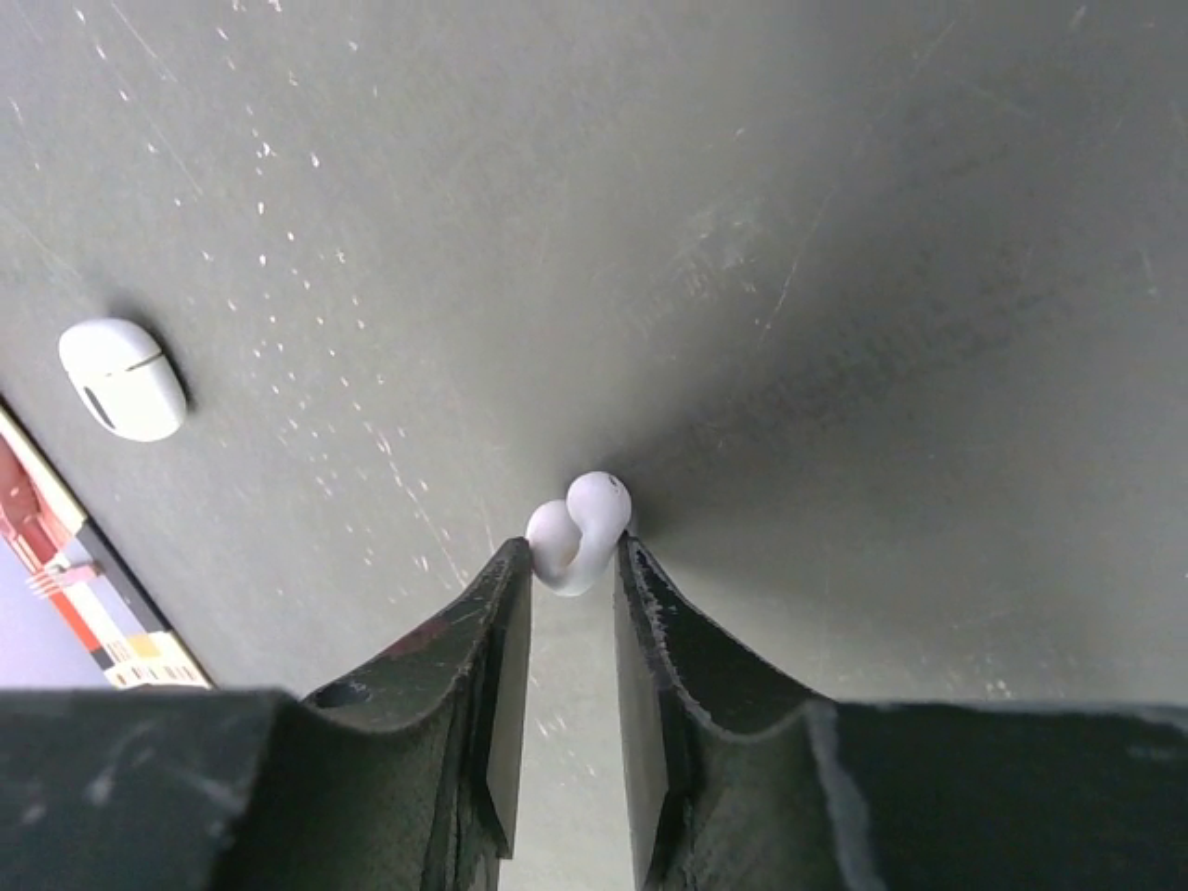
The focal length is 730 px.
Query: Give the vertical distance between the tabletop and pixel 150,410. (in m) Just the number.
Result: 0.016
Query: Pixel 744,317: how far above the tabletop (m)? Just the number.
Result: 0.000
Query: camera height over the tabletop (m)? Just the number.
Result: 0.096
